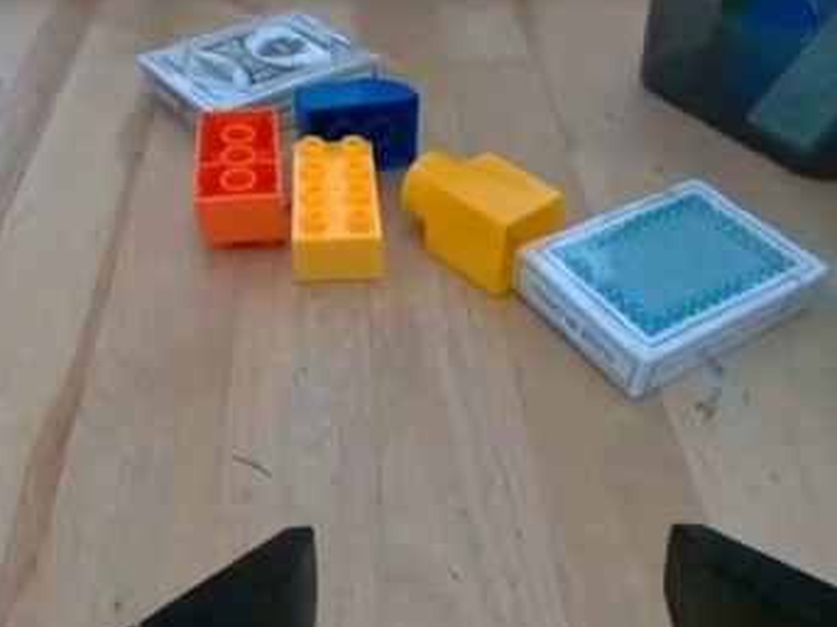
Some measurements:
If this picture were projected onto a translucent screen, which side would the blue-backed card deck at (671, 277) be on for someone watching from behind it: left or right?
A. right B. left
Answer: B
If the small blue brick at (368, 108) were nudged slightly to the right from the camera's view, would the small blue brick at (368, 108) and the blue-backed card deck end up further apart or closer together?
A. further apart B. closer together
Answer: B
